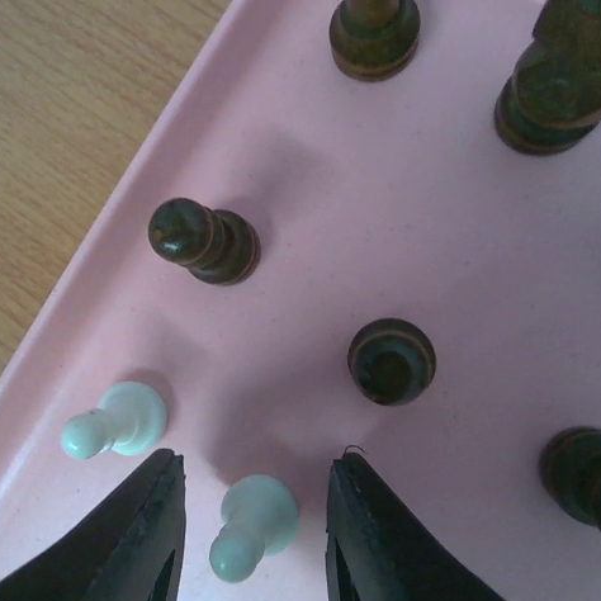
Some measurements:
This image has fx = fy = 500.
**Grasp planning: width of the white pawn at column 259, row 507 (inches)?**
0.5 inches.

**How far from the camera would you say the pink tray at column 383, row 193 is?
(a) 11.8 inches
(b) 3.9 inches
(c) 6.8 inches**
b

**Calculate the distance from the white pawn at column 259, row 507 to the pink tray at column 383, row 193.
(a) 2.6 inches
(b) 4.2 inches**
a

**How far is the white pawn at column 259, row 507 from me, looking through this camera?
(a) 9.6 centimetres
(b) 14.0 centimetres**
a

